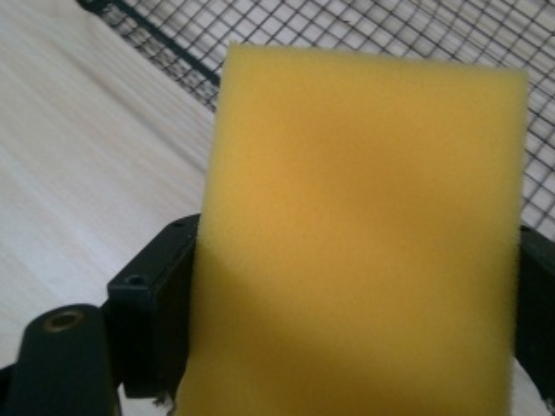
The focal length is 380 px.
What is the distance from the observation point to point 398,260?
0.225 feet

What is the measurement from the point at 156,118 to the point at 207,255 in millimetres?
200

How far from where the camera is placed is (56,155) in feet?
0.832

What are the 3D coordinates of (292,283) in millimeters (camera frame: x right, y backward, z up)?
(3, -71, -14)

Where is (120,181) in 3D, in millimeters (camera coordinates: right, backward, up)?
(-98, -246, 17)

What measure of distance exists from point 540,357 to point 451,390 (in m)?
0.017

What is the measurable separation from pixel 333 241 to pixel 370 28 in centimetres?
22.6

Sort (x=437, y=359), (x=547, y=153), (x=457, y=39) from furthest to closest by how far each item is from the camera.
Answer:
(x=457, y=39), (x=547, y=153), (x=437, y=359)

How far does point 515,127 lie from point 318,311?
51mm

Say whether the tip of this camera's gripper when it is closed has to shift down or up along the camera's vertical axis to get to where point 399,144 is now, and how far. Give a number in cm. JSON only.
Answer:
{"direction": "up", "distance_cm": 1.8}

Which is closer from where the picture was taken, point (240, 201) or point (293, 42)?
point (240, 201)

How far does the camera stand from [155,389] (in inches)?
2.64

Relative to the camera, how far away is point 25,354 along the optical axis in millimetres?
56

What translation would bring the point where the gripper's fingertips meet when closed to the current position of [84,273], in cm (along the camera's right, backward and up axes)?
(-13.4, -12.5, -3.3)

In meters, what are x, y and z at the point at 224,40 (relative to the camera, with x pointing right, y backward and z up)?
(-0.035, -0.258, 0.113)

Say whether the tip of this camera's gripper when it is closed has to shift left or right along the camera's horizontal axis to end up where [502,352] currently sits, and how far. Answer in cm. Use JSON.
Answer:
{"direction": "right", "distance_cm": 2.5}

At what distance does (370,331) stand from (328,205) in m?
0.025

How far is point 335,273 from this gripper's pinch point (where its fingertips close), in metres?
0.043

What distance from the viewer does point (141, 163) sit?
9.71 inches

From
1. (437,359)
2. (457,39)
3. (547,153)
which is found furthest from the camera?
(457,39)

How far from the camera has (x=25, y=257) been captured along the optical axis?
0.242 metres

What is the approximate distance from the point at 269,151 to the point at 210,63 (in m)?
0.207

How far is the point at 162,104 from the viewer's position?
9.97 inches

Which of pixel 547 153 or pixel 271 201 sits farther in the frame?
pixel 547 153

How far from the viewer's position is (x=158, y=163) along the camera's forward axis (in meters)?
0.246

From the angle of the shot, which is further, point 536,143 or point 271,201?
point 536,143

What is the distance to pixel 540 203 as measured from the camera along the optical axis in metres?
0.216
